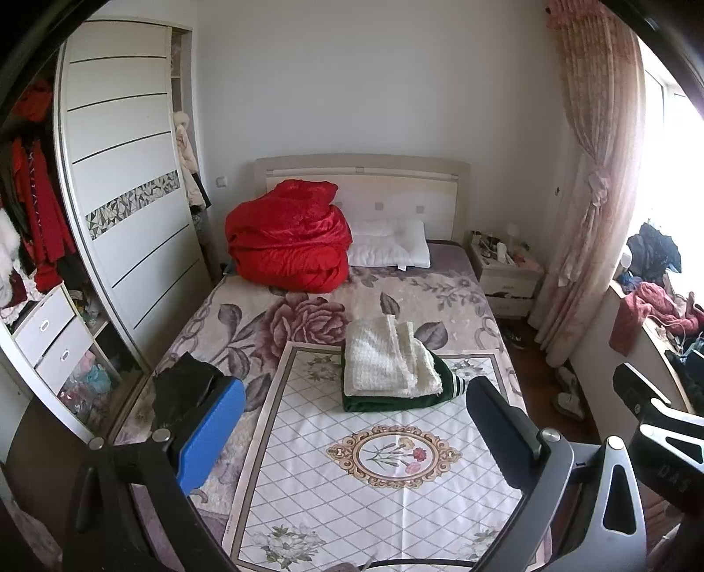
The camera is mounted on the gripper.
Q1. When you look at this picture and think about how far things are from the camera, which would you say is nearer, the point at [248, 103] or the folded dark green garment seen at [445, 383]? Reply in plain English.
A1. It's the folded dark green garment seen at [445, 383].

Q2. Tell me the distance from the viewpoint to the red quilt seen at [288, 240]. I need it in mm. Reply in plain English.
A2. 1110 millimetres or so.

Q3. How far from the camera would you say the crumpled black garment seen at [183, 387] is in mm? Reply in plain English.
A3. I'd say 678 millimetres.

Q4. Depth-wise, which is further back, the folded white knit garment seen at [387, 363] or the white patterned cloth seen at [374, 493]? Reply in plain English.
A4. My answer is the folded white knit garment.

